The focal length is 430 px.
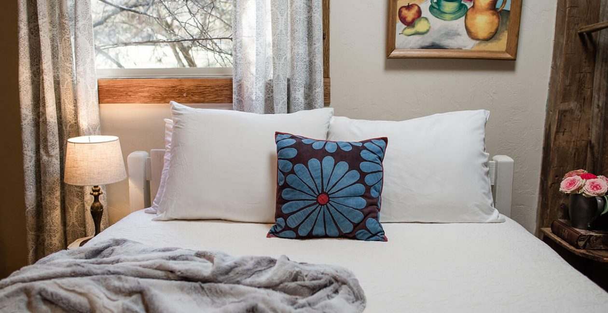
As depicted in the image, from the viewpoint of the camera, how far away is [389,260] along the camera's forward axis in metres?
1.23

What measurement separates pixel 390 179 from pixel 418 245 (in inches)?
12.2

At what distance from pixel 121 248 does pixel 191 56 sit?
1.29 meters

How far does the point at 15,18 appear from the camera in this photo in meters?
2.11

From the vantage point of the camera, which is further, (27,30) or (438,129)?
(27,30)

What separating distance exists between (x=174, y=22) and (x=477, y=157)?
62.9 inches

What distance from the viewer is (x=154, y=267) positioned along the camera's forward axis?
39.8 inches

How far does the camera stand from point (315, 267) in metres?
1.08

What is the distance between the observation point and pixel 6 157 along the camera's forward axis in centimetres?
222

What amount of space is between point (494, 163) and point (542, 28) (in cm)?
71

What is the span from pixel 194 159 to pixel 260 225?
0.34 meters

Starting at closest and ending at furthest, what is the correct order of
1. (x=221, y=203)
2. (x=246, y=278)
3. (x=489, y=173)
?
(x=246, y=278), (x=221, y=203), (x=489, y=173)

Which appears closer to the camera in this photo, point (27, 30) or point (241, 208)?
point (241, 208)

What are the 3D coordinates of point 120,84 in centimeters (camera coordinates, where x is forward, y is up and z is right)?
(213, 36, -91)

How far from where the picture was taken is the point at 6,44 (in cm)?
214

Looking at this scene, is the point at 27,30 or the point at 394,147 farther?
the point at 27,30

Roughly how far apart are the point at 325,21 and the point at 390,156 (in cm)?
78

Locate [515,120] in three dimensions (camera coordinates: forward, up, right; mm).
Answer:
(2082, 175, 1035)

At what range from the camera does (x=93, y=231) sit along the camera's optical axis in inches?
85.0

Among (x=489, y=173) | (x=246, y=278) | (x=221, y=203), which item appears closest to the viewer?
(x=246, y=278)

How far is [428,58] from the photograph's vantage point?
6.63ft

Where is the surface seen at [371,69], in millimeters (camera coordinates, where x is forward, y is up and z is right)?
(2061, 420, 328)

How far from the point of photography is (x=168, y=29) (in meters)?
2.19
